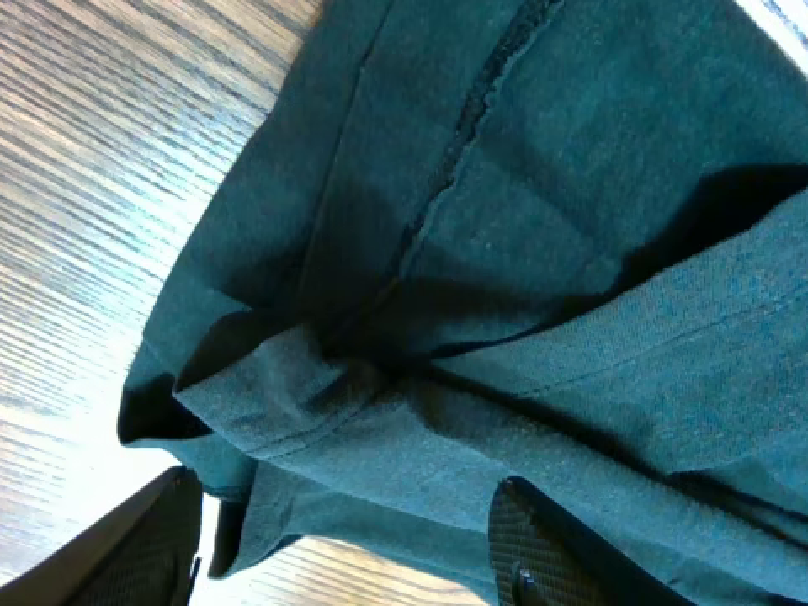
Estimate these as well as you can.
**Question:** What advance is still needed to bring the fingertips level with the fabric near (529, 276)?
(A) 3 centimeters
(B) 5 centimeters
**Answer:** (B)

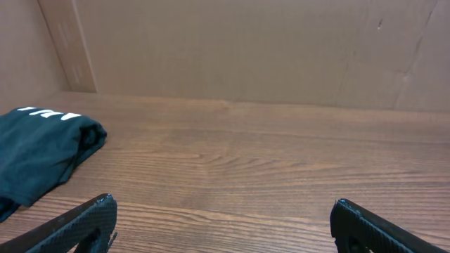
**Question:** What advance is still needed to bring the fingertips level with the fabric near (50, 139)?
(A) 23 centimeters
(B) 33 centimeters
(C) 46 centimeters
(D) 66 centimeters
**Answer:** (A)

